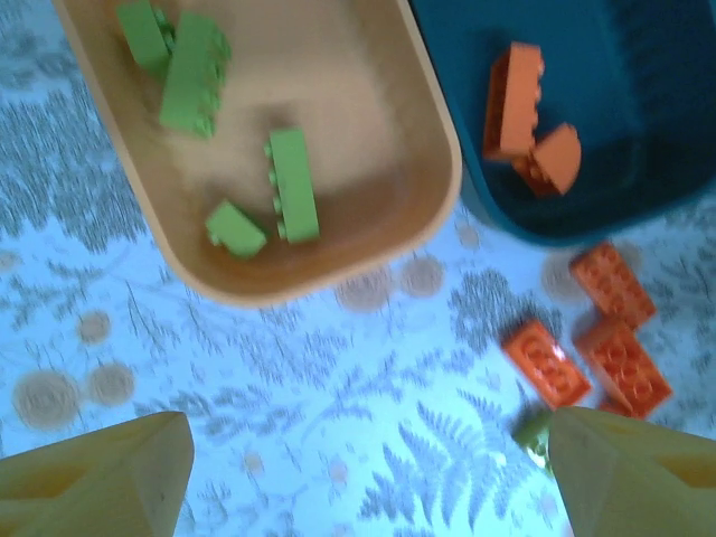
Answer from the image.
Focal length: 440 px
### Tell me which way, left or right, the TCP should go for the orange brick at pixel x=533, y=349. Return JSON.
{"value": "right"}

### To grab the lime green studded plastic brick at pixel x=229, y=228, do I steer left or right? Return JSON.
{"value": "left"}

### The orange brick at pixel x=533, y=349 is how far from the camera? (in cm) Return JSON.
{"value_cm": 29.9}

